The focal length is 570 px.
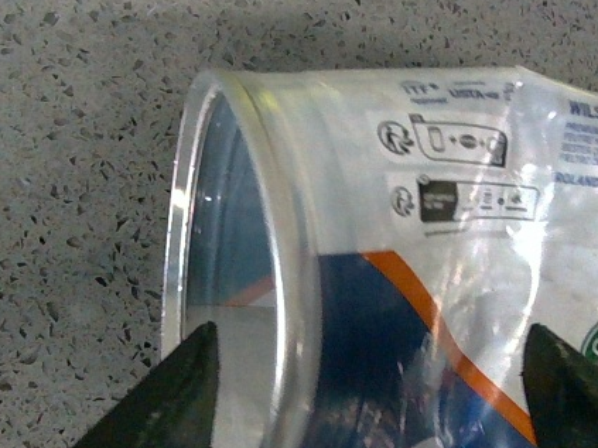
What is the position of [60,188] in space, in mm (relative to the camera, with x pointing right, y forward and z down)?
(-54, 128, -8)

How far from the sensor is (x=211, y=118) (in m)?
0.134

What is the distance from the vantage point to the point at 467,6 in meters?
0.171

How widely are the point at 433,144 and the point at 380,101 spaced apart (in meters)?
0.013

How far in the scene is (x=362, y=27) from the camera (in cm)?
15.8

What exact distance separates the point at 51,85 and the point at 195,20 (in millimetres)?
39

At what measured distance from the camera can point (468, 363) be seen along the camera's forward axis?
0.101m

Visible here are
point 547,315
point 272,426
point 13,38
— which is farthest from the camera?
point 13,38

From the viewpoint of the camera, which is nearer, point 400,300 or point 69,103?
point 400,300

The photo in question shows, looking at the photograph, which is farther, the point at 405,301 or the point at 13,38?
the point at 13,38

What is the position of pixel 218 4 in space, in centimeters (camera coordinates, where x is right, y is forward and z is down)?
(-2.1, 14.5, -5.6)

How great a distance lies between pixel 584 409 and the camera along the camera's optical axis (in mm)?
81

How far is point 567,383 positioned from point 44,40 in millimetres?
129

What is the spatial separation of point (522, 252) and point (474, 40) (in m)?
0.088

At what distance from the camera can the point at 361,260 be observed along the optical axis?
93 mm

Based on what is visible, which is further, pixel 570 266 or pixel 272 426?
pixel 570 266

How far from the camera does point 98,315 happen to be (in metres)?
0.128

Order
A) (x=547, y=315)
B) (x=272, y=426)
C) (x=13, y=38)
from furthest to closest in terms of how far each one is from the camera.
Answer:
(x=13, y=38) > (x=547, y=315) > (x=272, y=426)

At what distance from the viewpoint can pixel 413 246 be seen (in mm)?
97

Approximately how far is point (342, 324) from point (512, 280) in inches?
1.47

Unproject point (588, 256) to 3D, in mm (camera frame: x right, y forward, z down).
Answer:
(59, 113, 7)

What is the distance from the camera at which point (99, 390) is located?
0.127 metres

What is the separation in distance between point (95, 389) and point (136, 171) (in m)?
0.050
